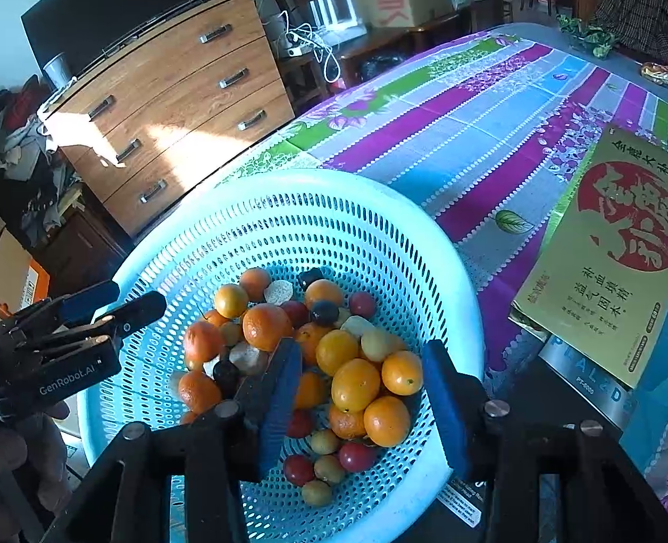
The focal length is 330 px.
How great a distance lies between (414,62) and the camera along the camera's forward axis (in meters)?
0.647

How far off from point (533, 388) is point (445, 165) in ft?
1.120

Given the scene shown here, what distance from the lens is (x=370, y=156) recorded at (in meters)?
0.474

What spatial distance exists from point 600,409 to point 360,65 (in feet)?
4.405

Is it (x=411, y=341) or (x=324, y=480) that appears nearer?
(x=324, y=480)

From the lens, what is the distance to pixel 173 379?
0.947ft

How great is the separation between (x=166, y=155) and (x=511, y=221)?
103.3 cm

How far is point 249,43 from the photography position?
2.912 feet

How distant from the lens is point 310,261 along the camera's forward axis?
0.361 metres

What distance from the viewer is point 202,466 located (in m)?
0.059

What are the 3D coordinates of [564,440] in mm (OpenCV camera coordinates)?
(59, 45, 61)

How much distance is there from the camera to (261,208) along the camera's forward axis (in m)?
0.331

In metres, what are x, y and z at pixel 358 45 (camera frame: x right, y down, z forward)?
(0.081, -0.937, 1.123)

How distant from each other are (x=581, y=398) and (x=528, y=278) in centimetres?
9.7

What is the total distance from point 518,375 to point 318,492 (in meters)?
0.172

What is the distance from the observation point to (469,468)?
0.062 metres

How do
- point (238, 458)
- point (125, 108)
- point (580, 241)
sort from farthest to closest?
point (125, 108), point (580, 241), point (238, 458)

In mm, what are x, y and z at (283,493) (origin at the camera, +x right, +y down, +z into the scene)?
(-49, 195, 237)

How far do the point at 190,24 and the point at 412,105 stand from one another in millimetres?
785

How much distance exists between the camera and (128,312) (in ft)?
0.545

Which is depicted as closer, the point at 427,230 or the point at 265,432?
the point at 265,432

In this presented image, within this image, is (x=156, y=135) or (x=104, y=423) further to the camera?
(x=156, y=135)

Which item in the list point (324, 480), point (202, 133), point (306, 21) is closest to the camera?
point (324, 480)
